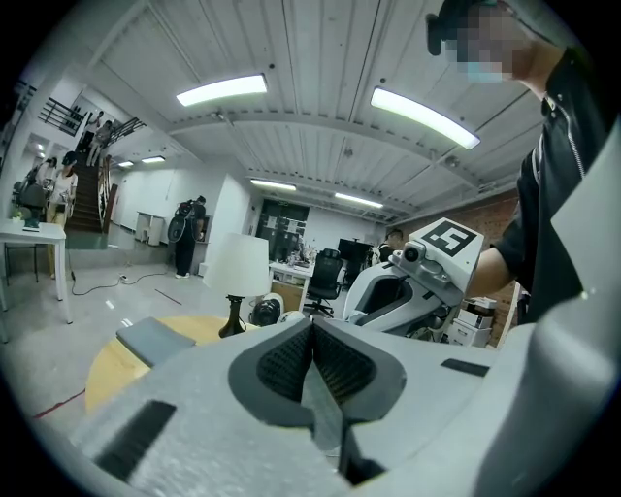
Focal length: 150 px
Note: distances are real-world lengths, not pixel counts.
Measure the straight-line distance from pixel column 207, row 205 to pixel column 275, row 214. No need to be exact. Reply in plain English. About 2.1 m, straight-line.
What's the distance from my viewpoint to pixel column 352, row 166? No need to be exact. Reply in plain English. Depth: 2.8 m.
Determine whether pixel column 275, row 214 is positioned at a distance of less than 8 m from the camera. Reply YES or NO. YES
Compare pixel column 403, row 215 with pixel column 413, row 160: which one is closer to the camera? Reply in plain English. Pixel column 413, row 160 is closest.
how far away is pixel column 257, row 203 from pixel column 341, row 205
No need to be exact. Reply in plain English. Close to 2.7 m.
